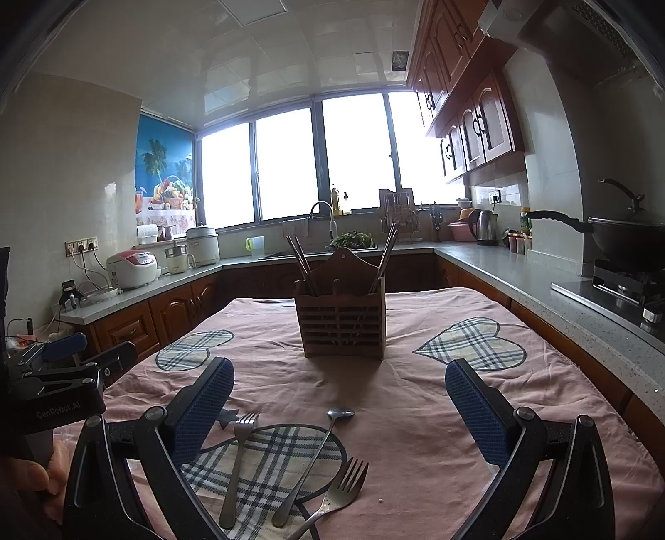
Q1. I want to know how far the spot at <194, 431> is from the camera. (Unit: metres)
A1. That's 0.067 metres.

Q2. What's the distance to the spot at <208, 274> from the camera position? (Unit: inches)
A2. Roughly 60.1 inches from the viewpoint.

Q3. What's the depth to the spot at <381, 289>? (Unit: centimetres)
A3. That's 39.5 centimetres.

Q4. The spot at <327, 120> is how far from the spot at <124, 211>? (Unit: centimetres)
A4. Approximately 191.0 centimetres.

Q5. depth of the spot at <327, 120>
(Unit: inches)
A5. 81.0 inches, roughly.

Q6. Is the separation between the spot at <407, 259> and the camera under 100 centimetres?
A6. no

